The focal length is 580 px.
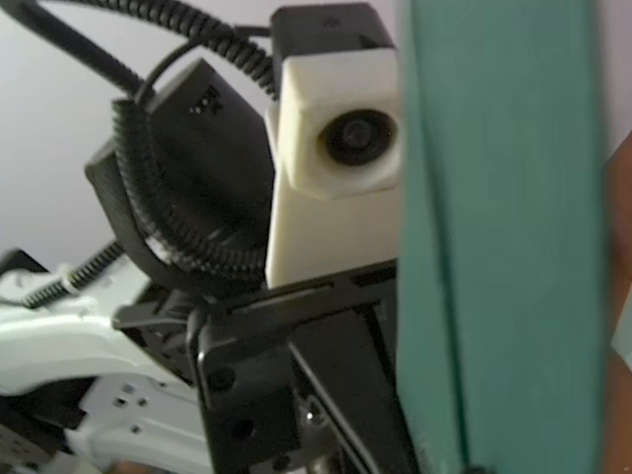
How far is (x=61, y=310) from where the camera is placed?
41.4 centimetres

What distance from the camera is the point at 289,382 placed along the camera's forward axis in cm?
19.6

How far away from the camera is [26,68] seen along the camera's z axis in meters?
0.735

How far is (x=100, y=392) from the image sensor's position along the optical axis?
19.31 inches

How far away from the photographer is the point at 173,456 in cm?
49.6

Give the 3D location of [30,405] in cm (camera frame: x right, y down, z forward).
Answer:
(-18.5, 10.4, 48.5)

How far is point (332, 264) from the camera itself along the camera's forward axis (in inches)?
7.54

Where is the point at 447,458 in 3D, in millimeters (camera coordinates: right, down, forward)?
(26, 39, 112)

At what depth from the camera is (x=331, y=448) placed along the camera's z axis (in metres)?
0.192

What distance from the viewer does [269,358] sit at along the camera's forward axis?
191mm

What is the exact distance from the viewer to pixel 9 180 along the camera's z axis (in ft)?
2.576
